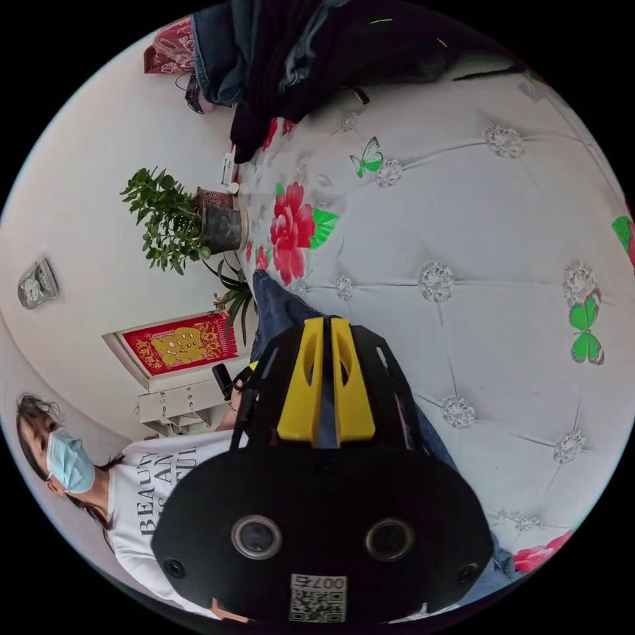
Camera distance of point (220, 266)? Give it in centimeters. about 92.3 cm
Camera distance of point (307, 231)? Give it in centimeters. about 30.8 cm
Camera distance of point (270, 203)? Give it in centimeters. about 43.8 cm
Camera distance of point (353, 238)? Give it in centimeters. about 23.1 cm
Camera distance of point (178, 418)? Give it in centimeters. about 177.1 cm
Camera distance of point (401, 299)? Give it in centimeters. about 19.1 cm
